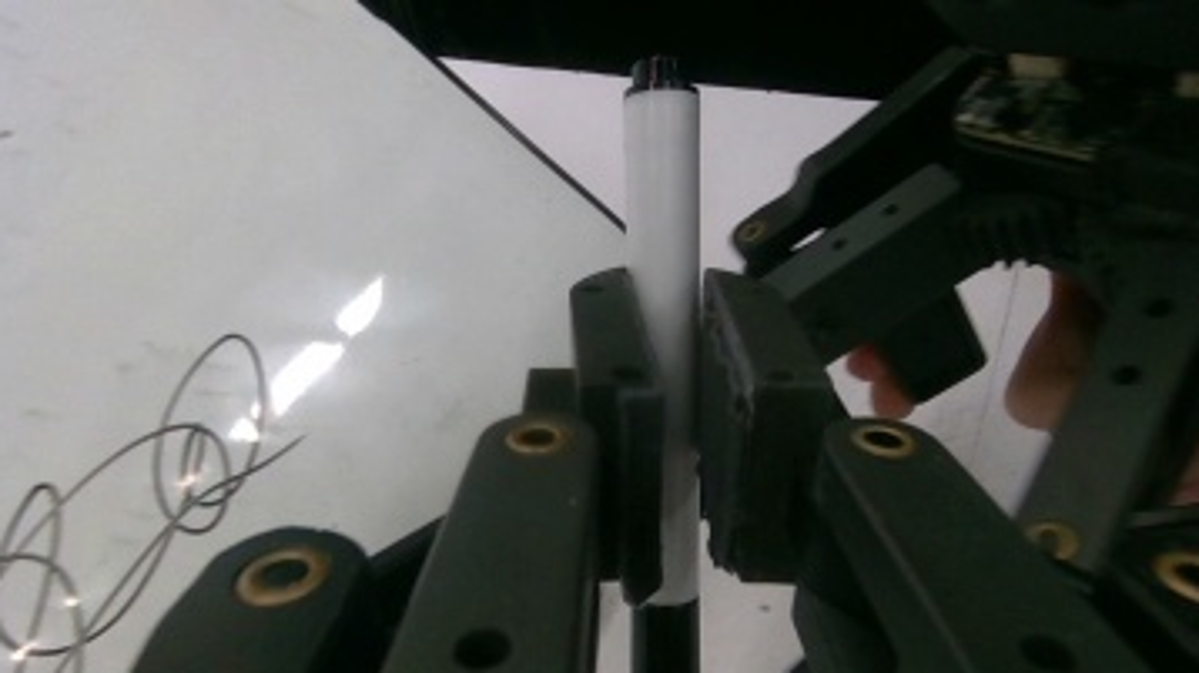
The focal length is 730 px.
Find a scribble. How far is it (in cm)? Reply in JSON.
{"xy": [189, 446], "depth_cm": 17.1}
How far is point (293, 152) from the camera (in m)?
0.21
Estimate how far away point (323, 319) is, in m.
0.20
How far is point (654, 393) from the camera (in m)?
0.09
